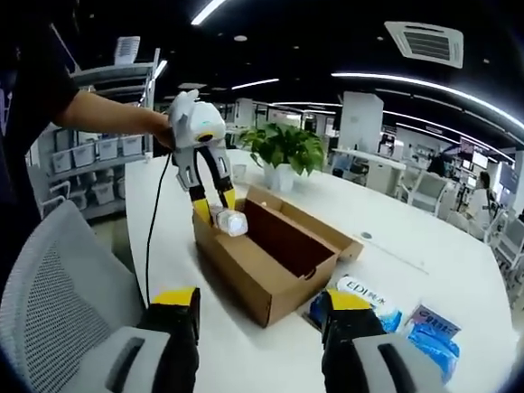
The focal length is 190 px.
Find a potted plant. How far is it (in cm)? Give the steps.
Pixel: (290, 150)
Edge pixels: (270, 123), (300, 174)
Span in the image = sqrt((300 - 270)**2 + (174 - 123)**2) = 59 px
Real span ~ 24.0 cm
Distance from the camera = focal length * real span / span in the image = 190 * 24.0 / 59 = 77.3 cm
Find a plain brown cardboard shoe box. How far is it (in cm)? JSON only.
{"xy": [276, 266], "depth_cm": 39.7}
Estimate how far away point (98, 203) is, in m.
1.78
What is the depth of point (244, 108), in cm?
555.5
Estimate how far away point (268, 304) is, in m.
0.23
